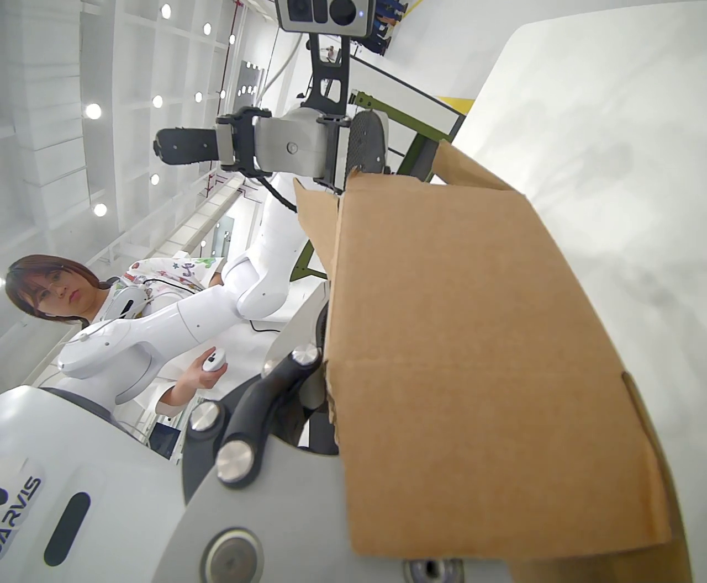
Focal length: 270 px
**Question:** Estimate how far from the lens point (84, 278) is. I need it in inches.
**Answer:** Somewhere near 27.2 in.

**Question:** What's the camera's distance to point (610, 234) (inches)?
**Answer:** Maybe 8.0 in.

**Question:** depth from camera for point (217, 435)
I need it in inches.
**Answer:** Close to 2.5 in.

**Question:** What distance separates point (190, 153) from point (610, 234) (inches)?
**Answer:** 12.8 in

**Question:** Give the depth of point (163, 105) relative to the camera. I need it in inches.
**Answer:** Approximately 188.2 in.

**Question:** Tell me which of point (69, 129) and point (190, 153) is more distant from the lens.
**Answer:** I think point (69, 129).

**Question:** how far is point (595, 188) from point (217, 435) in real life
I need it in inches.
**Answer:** Estimated: 12.9 in.

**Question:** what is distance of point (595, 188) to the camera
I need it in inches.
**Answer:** 8.7 in or so.

